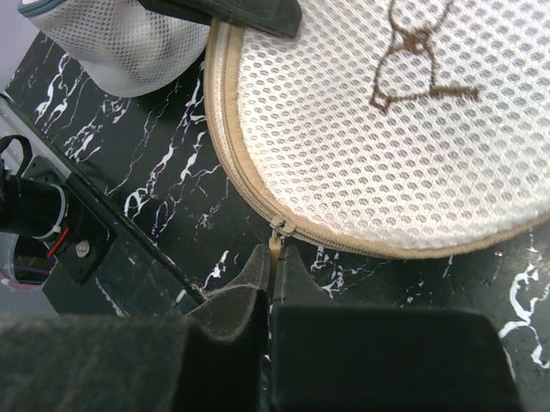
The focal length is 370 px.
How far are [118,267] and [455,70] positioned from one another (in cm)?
36.7

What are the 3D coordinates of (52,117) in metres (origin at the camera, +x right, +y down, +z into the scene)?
(-0.298, -0.120, 0.516)

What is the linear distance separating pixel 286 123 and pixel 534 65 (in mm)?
91

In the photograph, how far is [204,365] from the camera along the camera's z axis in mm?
43

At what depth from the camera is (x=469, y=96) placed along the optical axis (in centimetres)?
13.1

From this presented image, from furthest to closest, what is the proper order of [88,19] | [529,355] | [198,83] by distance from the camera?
[198,83], [88,19], [529,355]

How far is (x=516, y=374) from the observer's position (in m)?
0.215

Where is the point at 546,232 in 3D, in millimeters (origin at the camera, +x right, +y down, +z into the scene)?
(172, 17, 224)

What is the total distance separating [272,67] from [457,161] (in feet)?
0.275

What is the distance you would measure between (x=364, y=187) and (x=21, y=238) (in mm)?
489

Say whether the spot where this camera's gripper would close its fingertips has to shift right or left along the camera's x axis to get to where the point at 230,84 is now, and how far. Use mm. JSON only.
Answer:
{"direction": "left", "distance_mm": 19}

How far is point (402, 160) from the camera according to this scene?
0.462ft

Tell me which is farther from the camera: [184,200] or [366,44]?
[184,200]

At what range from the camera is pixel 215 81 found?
0.517ft

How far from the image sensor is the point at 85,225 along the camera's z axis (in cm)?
42.6

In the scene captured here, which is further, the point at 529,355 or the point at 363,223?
the point at 529,355

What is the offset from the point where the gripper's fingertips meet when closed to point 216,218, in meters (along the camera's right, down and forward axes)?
(-0.055, -0.008, 0.199)

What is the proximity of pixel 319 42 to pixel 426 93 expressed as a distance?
0.156 feet

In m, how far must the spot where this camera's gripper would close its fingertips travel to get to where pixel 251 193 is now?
0.026

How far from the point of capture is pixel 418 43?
0.136m

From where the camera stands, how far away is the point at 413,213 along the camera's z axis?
5.38 inches

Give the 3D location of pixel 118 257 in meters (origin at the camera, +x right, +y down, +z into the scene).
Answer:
(-0.164, 0.054, 0.399)

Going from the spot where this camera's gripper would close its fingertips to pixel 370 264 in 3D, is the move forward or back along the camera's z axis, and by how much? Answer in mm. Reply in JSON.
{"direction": "forward", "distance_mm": 123}

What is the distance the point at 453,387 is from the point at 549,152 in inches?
4.90

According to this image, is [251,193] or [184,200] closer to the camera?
[251,193]

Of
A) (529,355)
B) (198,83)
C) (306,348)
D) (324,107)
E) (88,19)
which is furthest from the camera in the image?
(198,83)

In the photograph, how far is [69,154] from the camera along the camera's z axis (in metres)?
0.480
